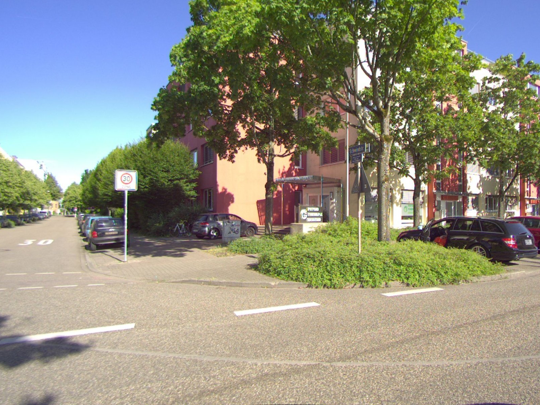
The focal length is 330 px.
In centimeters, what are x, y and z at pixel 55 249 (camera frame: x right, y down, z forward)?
(-957, 203, 1558)

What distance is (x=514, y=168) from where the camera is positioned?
93.1ft

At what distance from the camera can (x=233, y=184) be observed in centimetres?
2448

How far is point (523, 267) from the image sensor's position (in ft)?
29.7

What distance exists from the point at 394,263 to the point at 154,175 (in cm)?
2001

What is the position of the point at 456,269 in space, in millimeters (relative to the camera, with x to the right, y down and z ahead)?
(4445, 1549, 7643)

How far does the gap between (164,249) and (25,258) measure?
4.74m

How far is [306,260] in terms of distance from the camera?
7.88 meters

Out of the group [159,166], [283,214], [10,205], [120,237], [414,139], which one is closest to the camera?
[120,237]

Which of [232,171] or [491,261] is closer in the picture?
[491,261]

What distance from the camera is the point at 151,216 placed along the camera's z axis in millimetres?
24334

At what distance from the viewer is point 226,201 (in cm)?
2422

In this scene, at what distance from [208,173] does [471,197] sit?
78.9ft

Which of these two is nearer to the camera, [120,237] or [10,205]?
[120,237]

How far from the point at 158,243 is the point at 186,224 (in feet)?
21.2

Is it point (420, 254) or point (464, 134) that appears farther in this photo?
point (464, 134)

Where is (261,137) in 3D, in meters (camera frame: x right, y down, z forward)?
(-0.42, -2.99, 15.94)

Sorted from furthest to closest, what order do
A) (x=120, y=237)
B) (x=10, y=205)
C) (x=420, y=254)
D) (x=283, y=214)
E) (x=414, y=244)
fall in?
1. (x=10, y=205)
2. (x=283, y=214)
3. (x=120, y=237)
4. (x=414, y=244)
5. (x=420, y=254)

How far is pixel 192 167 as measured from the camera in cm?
2630

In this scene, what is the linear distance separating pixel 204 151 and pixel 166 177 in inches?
164

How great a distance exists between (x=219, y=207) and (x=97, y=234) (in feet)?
31.5

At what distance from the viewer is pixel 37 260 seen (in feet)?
40.3

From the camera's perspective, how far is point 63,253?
14109 mm
